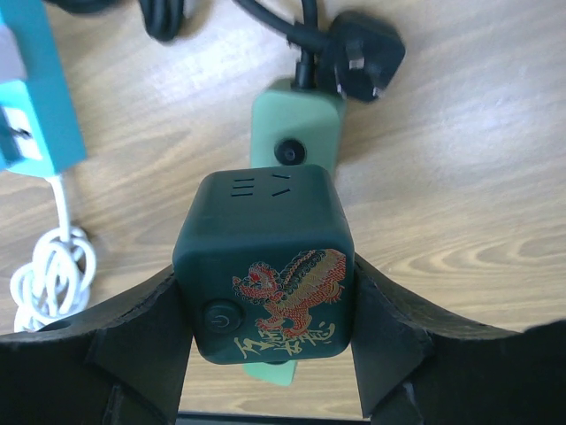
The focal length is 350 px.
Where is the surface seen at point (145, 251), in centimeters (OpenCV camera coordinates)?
(-12.0, 3.2, 30.1)

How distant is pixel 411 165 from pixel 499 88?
0.06 m

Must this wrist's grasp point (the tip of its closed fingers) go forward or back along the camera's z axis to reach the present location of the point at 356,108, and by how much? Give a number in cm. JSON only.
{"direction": "forward", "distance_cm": 4.4}

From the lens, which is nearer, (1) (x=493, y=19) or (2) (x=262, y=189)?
(2) (x=262, y=189)

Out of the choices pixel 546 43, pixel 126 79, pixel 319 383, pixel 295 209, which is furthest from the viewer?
pixel 319 383

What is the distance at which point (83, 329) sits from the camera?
0.243ft

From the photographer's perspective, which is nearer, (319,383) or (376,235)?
(376,235)

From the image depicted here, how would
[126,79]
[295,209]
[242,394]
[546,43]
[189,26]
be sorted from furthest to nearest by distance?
[242,394], [126,79], [189,26], [546,43], [295,209]

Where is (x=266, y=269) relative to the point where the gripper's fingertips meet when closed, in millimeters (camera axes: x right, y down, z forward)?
(0, -3, -43)

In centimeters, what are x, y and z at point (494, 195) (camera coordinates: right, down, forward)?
(12.0, -1.1, 19.9)

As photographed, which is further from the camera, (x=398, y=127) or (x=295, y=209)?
(x=398, y=127)

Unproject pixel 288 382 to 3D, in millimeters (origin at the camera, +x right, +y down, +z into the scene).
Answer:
(3, 143, 297)

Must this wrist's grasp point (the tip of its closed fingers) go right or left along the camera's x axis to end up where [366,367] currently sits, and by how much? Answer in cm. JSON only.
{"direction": "right", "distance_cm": 3.0}

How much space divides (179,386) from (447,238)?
0.585ft

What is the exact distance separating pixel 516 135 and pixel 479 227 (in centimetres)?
5.8

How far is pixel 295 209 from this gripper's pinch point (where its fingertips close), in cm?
4.0

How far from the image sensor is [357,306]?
116 millimetres

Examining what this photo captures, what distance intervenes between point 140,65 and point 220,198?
5.43 inches

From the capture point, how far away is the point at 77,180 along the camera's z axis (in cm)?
27.8

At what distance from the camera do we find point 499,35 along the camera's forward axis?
0.524 feet

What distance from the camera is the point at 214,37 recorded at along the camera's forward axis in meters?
0.19

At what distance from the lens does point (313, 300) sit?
0.369 ft

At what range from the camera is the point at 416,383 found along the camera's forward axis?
6.8 cm

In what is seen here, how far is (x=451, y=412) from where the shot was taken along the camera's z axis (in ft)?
0.19

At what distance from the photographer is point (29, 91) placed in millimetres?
209

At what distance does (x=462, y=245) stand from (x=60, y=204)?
0.974ft

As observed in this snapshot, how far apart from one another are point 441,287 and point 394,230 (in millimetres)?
56
